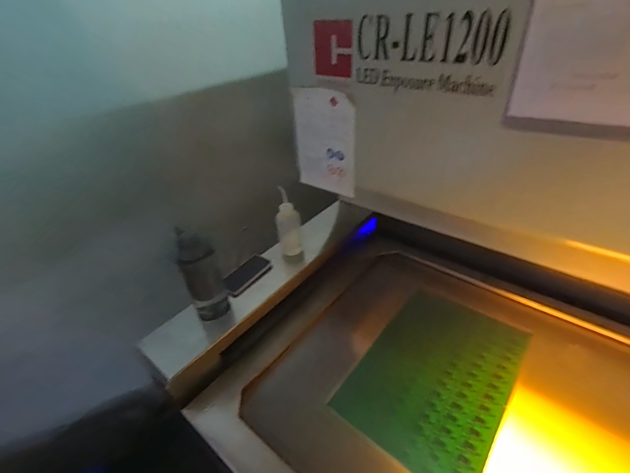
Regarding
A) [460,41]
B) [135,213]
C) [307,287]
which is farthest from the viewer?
[307,287]

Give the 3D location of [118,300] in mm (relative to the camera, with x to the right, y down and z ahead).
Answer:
(-603, 197, 1003)

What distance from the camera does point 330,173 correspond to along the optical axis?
94.4 cm

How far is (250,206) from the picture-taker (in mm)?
1450

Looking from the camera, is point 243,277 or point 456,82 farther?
point 243,277

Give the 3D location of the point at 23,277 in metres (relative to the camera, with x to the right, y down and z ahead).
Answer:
(-0.636, 0.088, 0.712)

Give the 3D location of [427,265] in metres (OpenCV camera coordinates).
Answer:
(0.358, 0.093, 1.040)

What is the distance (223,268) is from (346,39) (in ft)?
3.477

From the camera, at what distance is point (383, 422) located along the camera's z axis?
708 millimetres

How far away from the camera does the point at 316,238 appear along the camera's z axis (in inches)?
45.24

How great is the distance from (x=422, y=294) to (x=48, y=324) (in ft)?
3.423

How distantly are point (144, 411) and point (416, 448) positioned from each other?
1.170 metres

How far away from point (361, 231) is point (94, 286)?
32.92 inches

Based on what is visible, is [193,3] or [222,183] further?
[222,183]

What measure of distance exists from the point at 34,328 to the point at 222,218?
0.685 metres

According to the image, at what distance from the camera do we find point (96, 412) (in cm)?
120.1

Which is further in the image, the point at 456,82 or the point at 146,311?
the point at 146,311

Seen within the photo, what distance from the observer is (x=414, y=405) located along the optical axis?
28.81 inches

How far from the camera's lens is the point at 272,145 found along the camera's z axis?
52.80 inches

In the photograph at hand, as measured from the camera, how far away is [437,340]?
0.845m

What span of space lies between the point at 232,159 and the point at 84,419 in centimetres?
108.7

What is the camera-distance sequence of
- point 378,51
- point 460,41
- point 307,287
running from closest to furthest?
point 460,41, point 378,51, point 307,287

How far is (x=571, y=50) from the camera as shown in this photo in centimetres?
49.9
